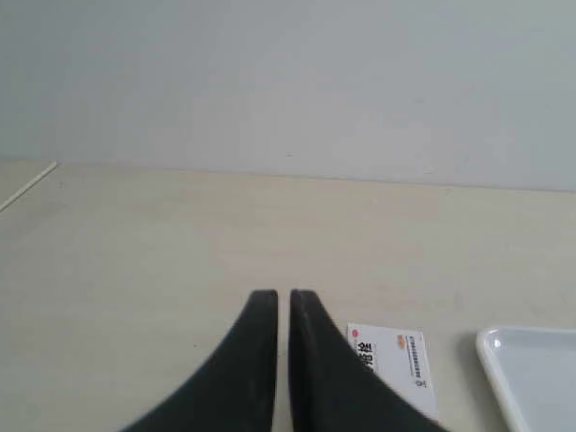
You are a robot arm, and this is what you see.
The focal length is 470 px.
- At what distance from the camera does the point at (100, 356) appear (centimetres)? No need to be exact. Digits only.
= 38
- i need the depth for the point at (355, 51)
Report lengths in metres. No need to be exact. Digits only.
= 0.60
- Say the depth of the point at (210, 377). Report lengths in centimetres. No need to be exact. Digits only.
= 8
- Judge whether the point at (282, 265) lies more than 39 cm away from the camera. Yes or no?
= yes
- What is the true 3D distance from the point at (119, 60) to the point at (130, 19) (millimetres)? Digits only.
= 57
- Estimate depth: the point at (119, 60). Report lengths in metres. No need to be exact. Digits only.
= 0.62
